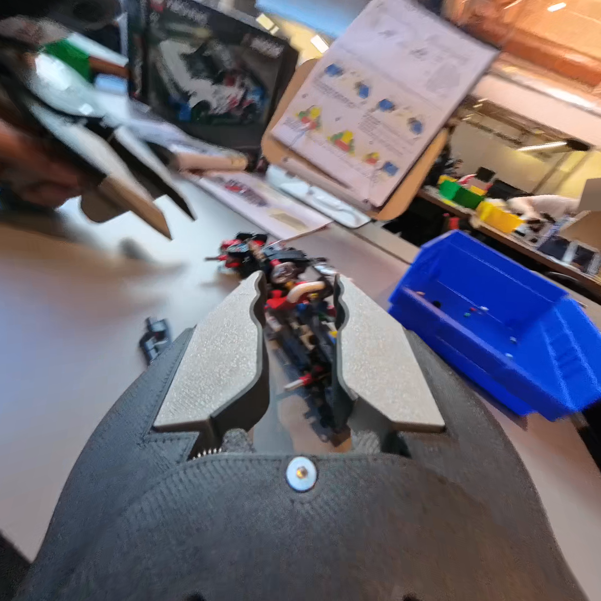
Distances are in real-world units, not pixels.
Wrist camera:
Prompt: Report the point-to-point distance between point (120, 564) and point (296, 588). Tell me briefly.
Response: 27 mm

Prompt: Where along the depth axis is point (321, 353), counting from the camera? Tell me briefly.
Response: 183 mm.

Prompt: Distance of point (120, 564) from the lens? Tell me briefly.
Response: 39 mm or so.

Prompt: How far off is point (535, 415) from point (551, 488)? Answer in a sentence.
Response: My estimate is 98 mm.

